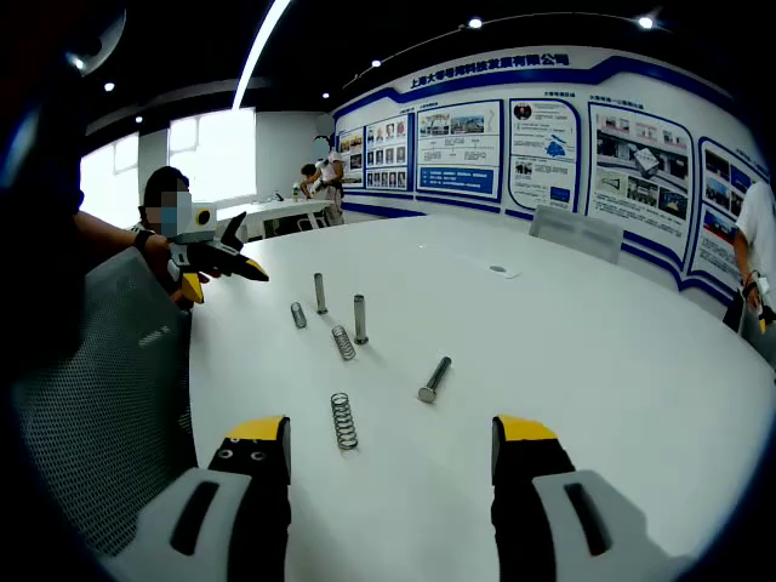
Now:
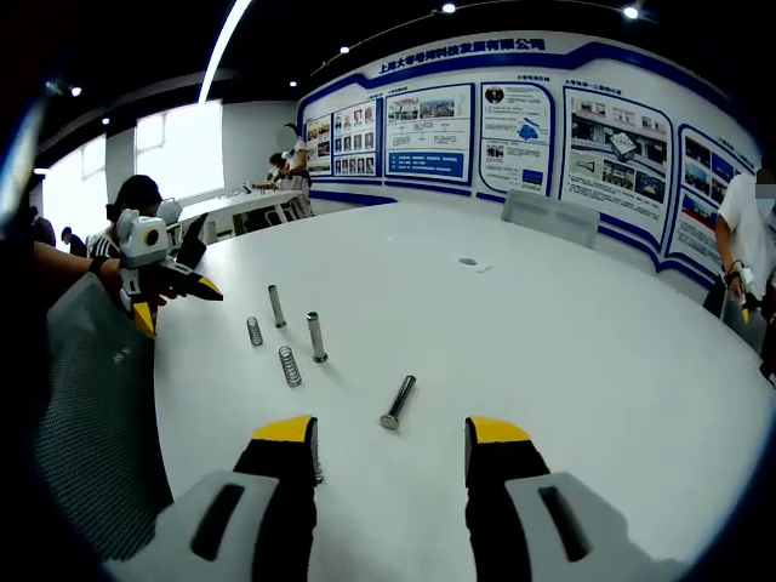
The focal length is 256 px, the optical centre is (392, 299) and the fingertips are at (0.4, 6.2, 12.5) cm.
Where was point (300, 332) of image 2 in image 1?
[338, 320]
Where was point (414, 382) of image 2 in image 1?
[450, 363]
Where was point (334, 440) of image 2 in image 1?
[372, 410]
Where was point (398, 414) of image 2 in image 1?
[435, 388]
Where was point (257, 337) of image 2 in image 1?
[301, 320]
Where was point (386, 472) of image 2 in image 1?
[421, 440]
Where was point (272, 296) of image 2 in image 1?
[317, 283]
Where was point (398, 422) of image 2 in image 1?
[435, 395]
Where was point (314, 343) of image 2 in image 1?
[357, 327]
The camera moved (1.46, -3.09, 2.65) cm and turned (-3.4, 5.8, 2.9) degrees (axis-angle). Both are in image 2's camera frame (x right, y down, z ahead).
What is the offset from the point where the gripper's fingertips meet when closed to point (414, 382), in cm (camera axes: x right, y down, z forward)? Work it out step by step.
Match in image 1: (450, 363)
Lens distortion: small
Corrected for the turn = (450, 363) rotated by (3.4, -5.8, -2.9) degrees = (425, 344)
Parallax in y = 344 - 382 = -38 px
Pixels from centre = 344 - 299 = 45 px
Depth = (focal length * move down - pixels from centre * move ahead) / parallax = (256 * (-3.09) - 45 * 2.65) / (-38) = (-791.04 - 119.25) / (-38) = -910.29 / (-38) = 24.0 cm
Right of the camera ≈ 2.1 cm
Down from the camera ≈ 8.1 cm
Offset = (right, down, depth) - fingertips = (2.1, 8.1, 24.0) - (0.4, 6.2, 12.5) = (1.7, 1.9, 11.5) cm
If I closed now, would that point be between the fingertips? no
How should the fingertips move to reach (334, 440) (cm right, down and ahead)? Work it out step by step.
Match in image 1: (372, 410)
Lens distortion: too large to triangulate
Estimated depth ≈ 18.5 cm
Right of the camera ≈ -4.9 cm
Down from the camera ≈ 11.7 cm
Offset = (right, down, depth) - fingertips = (-4.9, 11.7, 18.5) - (0.4, 6.2, 12.5) = (-5.3, 5.5, 6.0) cm
If I closed now, would that point be between the fingertips? no
